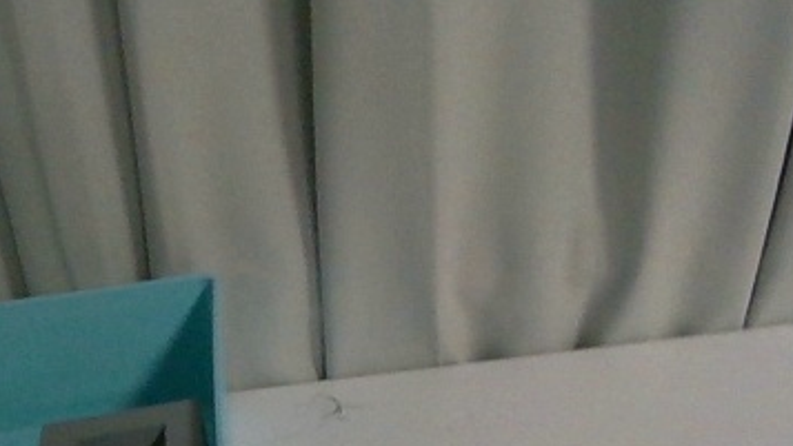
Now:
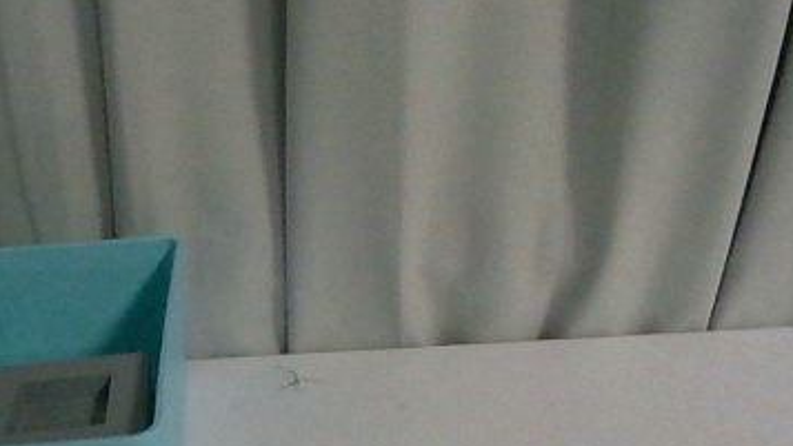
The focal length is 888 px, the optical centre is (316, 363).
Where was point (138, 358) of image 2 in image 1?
[190, 406]
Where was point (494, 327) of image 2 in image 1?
[530, 339]
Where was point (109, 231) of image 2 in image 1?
[144, 269]
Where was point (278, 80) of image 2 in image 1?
[307, 113]
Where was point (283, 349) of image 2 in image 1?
[321, 375]
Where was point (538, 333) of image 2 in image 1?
[574, 343]
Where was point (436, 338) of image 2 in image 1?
[474, 354]
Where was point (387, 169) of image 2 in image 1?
[420, 194]
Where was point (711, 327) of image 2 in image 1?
[748, 325]
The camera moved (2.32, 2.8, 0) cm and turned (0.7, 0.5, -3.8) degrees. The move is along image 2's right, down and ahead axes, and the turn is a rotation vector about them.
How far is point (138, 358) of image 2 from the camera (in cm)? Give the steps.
Same point in image 1: (190, 406)
Lens distortion: small
Corrected for the turn = (190, 406) rotated by (-0.7, -0.5, 3.8) degrees = (179, 408)
Shift in y = 408 - 358 = 50 px
Pixels from centre = 408 - 363 = 45 px
Depth = (focal length × move down - pixels from centre × move ahead) / shift = (888 × 2.8 - 45 × 0) / 50 = (2486.4 - 0) / 50 = 2486.4 / 50 = 49.7 cm
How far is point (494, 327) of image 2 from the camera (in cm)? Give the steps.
Same point in image 1: (530, 339)
Lens distortion: small
Corrected for the turn = (530, 339) rotated by (-0.7, -0.5, 3.8) degrees = (523, 364)
Shift in y = 364 - 327 = 37 px
Pixels from centre = 364 - 363 = 1 px
Depth = (focal length × move down - pixels from centre × move ahead) / shift = (888 × 2.8 - 1 × 0) / 37 = (2486.4 - 0) / 37 = 2486.4 / 37 = 67.2 cm
